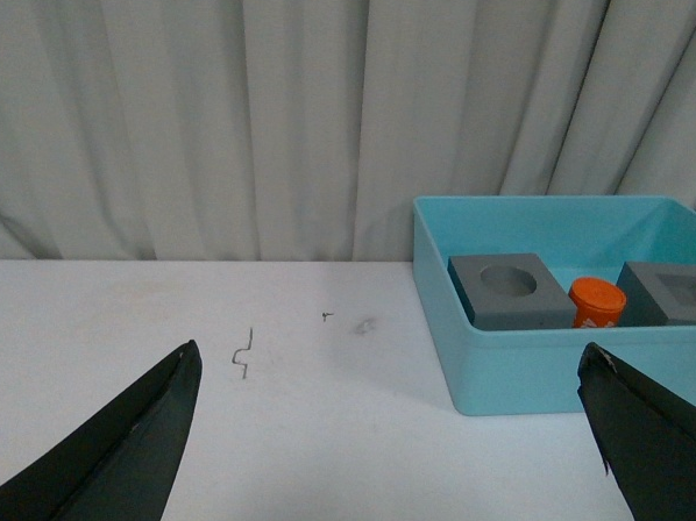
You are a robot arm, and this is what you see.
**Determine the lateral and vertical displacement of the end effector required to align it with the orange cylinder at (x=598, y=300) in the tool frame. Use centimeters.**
Move the gripper 21.7 cm to the right and 16.9 cm down.

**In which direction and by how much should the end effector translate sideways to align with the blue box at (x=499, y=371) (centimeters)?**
Something like 11.6 cm to the right.

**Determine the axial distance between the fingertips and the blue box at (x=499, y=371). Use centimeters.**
I'd say 18.5 cm.

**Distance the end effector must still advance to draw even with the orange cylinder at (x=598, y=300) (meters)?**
0.247 m forward.

